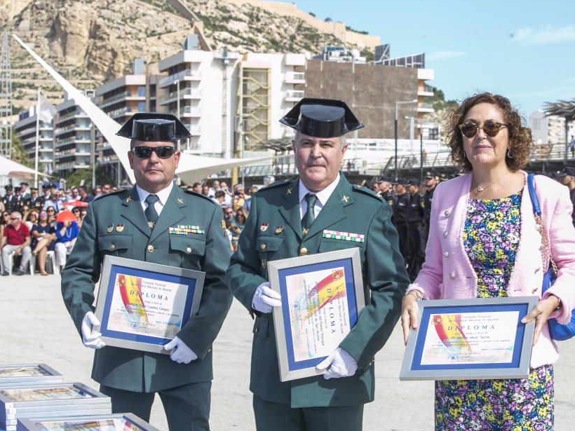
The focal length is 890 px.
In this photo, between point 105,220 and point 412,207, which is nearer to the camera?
point 105,220

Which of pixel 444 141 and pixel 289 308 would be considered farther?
pixel 444 141

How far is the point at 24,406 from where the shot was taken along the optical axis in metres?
2.93

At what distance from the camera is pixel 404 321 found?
325 centimetres

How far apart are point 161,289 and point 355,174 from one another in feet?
246

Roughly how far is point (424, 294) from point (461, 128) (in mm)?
652

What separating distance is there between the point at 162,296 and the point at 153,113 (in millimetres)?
900

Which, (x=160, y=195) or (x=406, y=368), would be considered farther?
(x=160, y=195)

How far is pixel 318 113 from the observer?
3.47 meters

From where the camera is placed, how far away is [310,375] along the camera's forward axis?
3322mm

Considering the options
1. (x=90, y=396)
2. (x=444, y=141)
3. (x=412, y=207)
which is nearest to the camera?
(x=90, y=396)

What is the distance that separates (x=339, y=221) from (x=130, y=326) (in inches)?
42.1

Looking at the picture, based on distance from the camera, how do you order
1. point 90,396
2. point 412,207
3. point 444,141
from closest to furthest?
point 90,396
point 444,141
point 412,207

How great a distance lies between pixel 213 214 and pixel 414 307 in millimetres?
1363

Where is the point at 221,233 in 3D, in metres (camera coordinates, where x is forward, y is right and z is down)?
(4.27, -0.32, 0.09)

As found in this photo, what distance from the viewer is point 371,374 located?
3.52m

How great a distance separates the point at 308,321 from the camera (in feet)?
11.0

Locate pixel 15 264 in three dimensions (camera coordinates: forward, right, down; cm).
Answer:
(2141, -645, 116)

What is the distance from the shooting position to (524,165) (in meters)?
3.44

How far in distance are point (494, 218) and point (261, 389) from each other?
3.66ft

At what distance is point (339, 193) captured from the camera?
11.6ft

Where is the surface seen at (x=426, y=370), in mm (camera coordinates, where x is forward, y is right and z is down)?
(3176, 496, 552)

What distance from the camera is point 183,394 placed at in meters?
4.03
